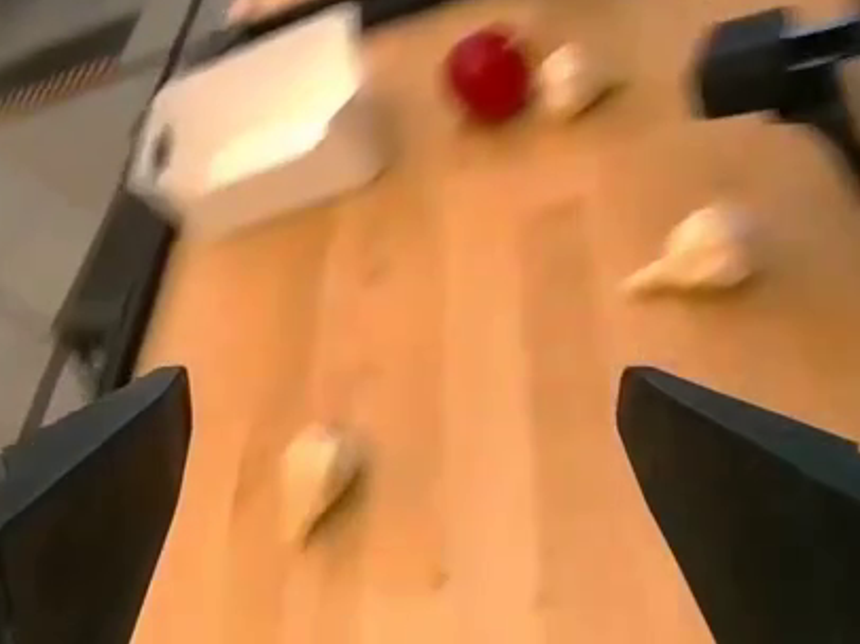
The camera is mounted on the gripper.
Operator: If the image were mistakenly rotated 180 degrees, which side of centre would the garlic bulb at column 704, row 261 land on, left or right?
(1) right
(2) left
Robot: (2) left
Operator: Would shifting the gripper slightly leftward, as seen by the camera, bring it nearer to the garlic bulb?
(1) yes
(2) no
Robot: (2) no
